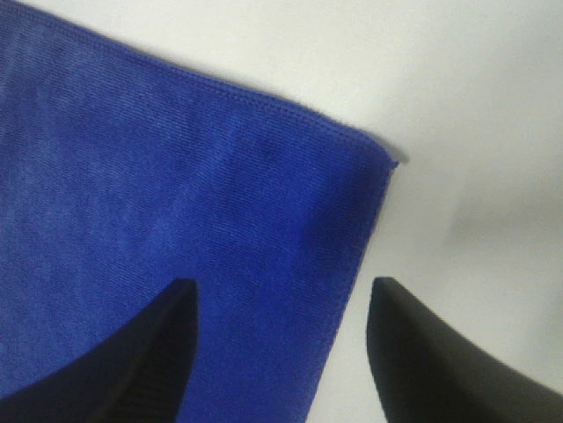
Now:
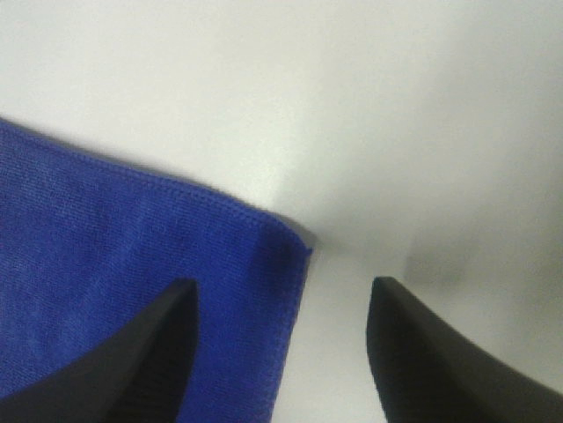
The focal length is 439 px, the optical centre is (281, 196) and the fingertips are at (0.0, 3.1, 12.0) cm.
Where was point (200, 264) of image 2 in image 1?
[284, 175]
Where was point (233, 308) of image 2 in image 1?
[314, 216]
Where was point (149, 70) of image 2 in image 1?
out of view
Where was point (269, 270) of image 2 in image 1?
[353, 183]
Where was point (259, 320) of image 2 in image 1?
[339, 228]
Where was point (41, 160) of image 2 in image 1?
[139, 75]
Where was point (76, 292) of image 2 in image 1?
[166, 198]
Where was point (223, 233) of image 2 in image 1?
[309, 148]
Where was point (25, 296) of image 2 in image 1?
[118, 201]
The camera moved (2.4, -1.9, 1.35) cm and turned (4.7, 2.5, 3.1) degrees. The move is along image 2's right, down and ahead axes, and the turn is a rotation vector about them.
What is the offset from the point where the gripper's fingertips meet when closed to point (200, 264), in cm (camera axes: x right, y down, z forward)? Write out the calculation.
Same point in image 1: (284, 175)
Lens distortion: small
Corrected for the turn = (284, 175) rotated by (-4.7, -2.5, -3.1) degrees = (265, 211)
Shift in x = 265 − 200 = 65 px
Pixels from centre = 265 − 281 = -16 px
Depth = (focal length × move right − pixels from centre × move ahead) ÷ shift = (439 × 2.4 − (-16) × 1.35) ÷ 65 = (1053.6 − (-21.6)) ÷ 65 = 1075.2 ÷ 65 = 16.5 cm
Right of the camera = (x − centre x) × depth ÷ focal length = (200 − 281) × 16.5 ÷ 439 = -3.0 cm
Down from the camera = (y − centre y) × depth ÷ focal length = (264 − 196) × 16.5 ÷ 439 = 2.6 cm
From the fingertips = (right, down, depth) − fingertips = (-3.0, 2.6, 16.5) − (0.0, 3.1, 12.0) = (-3.0, -0.5, 4.5) cm
Would closing now pinch that exact spot? no
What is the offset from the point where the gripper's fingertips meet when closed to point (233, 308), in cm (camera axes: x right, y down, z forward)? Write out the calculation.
Same point in image 1: (314, 216)
Lens distortion: small
Corrected for the turn = (314, 216) rotated by (-4.7, -2.5, -3.1) degrees = (297, 251)
Shift in x = 297 − 233 = 64 px
Pixels from centre = 297 − 281 = 16 px
Depth = (focal length × move right − pixels from centre × move ahead) ÷ shift = (439 × 2.4 − 16 × 1.35) ÷ 64 = (1053.6 − 21.6) ÷ 64 = 1032 ÷ 64 = 16.1 cm
Right of the camera = (x − centre x) × depth ÷ focal length = (233 − 281) × 16.1 ÷ 439 = -1.8 cm
Down from the camera = (y − centre y) × depth ÷ focal length = (308 − 196) × 16.1 ÷ 439 = 4.1 cm
From the fingertips = (right, down, depth) − fingertips = (-1.8, 4.1, 16.1) − (0.0, 3.1, 12.0) = (-1.8, 1.0, 4.1) cm
Would closing now pinch that exact spot? no
